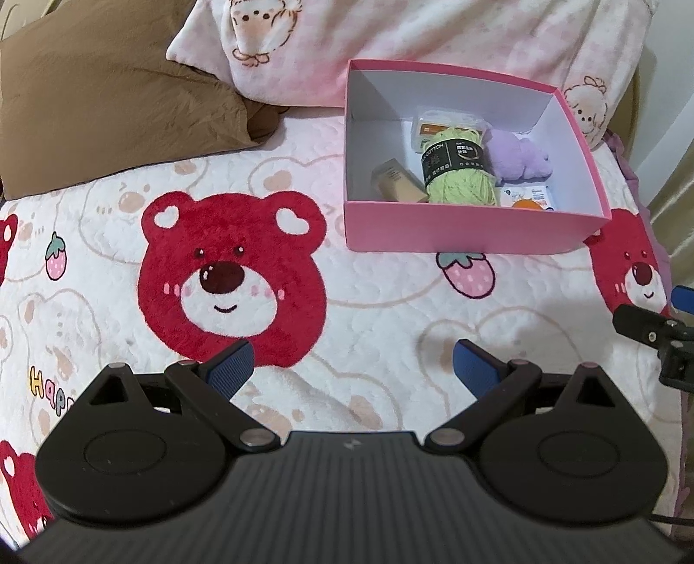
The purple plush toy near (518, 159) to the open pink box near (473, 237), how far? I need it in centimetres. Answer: ~15.2 cm
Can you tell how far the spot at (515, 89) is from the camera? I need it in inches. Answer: ~13.1 in
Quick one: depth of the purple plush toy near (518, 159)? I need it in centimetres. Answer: ~35.9 cm
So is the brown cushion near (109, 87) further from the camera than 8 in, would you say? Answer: yes
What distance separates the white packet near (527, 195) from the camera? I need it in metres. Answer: ~0.336 m
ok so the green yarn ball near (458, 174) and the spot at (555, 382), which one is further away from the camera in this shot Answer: the green yarn ball near (458, 174)
